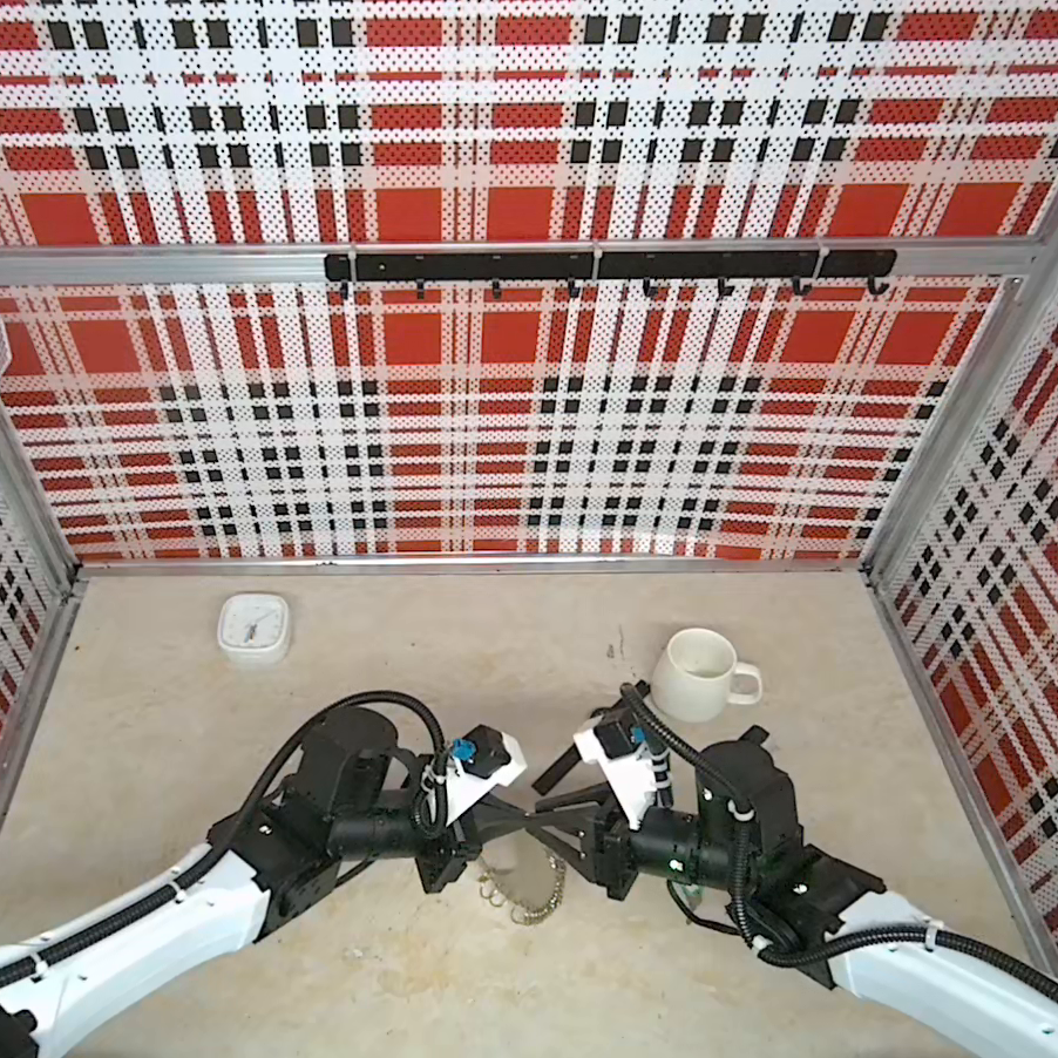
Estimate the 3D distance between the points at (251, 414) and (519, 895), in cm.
67.8
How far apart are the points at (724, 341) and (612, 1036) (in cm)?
78.9
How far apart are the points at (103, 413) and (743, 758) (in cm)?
88.4
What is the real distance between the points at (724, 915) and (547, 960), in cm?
19.7
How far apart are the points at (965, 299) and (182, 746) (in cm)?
105.2
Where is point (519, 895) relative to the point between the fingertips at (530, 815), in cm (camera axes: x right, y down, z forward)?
0.2, 10.9, 12.8
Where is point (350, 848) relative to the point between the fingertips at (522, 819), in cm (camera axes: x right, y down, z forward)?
-14.4, 0.3, -9.7
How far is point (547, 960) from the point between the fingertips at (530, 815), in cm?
19.9
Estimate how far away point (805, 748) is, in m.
1.056
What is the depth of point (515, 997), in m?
0.859
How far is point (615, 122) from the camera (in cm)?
83.3
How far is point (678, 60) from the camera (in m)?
0.793
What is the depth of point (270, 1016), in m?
0.846
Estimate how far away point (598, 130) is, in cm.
84.0
